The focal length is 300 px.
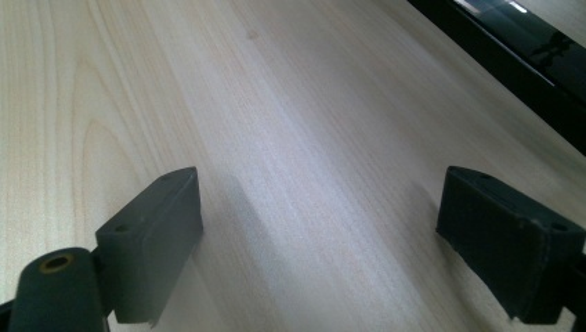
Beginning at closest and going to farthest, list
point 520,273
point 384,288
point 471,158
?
1. point 520,273
2. point 384,288
3. point 471,158

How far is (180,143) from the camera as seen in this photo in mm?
121

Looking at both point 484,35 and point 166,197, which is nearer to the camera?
point 166,197

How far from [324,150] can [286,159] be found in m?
0.015

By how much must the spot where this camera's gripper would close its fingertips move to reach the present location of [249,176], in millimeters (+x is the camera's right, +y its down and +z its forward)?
(-25, -2, 0)

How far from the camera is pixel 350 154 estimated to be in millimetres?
116

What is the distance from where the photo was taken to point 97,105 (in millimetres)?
131

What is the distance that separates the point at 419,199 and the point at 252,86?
0.274ft

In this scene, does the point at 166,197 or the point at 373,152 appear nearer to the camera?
the point at 166,197

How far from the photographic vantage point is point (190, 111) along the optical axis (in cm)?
12.8

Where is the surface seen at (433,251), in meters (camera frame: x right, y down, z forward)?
(0.046, 0.028, 0.098)

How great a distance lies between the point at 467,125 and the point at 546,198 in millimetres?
37

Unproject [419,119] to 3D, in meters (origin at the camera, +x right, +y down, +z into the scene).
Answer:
(0.052, -0.019, 0.122)

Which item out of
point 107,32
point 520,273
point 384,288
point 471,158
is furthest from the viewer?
point 107,32

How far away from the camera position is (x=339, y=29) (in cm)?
15.0

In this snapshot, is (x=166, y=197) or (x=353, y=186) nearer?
(x=166, y=197)

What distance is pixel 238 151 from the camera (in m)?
0.118

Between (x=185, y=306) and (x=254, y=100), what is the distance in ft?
0.272

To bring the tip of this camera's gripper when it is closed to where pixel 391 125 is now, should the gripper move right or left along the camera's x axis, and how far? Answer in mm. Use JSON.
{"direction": "right", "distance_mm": 31}

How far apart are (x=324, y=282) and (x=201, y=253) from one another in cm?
4.1

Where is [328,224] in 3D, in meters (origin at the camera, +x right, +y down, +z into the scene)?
(0.012, 0.020, 0.103)

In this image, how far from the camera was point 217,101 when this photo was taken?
130 millimetres

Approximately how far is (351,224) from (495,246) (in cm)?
4.3

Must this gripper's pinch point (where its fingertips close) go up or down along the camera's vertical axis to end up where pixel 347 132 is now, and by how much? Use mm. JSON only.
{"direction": "up", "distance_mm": 20}

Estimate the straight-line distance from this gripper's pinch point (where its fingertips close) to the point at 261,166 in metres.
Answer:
0.021

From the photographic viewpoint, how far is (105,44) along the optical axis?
150mm

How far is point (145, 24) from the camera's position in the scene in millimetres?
157
